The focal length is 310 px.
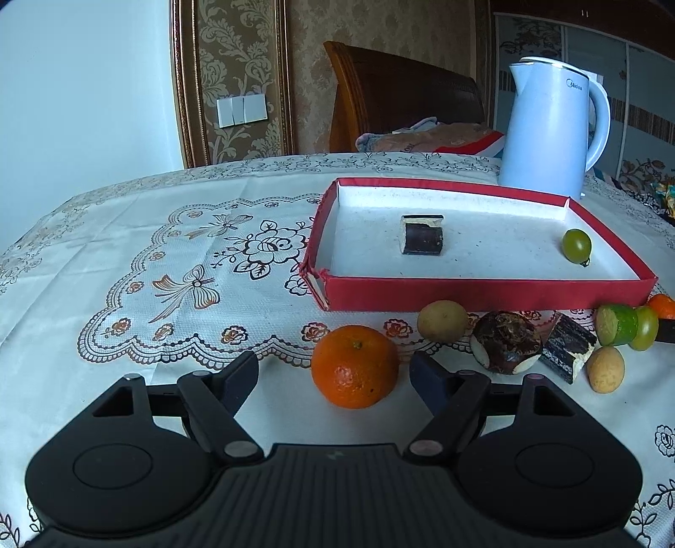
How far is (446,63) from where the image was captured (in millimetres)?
1721

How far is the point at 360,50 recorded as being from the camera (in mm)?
1082

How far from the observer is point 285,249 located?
284 millimetres

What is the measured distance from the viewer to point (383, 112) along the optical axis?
120.3cm

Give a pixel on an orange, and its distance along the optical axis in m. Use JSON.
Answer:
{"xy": [355, 366], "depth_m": 0.138}

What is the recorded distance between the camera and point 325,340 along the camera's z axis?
5.96 inches

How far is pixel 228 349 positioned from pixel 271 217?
199 millimetres

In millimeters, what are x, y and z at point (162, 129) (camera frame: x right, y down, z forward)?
(-471, -416, 704)

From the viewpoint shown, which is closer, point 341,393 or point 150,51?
point 341,393

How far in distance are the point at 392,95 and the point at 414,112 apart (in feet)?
0.662

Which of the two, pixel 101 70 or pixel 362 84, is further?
pixel 362 84

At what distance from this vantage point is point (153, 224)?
1.144 ft

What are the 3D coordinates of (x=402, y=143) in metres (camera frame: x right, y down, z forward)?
(0.251, -0.501, 1.060)

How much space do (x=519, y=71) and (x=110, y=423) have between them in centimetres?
54.5

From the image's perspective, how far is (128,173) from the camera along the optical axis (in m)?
0.713

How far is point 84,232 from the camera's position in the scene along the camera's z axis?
353 mm

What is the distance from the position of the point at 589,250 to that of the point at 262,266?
314mm

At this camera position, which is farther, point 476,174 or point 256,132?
point 256,132
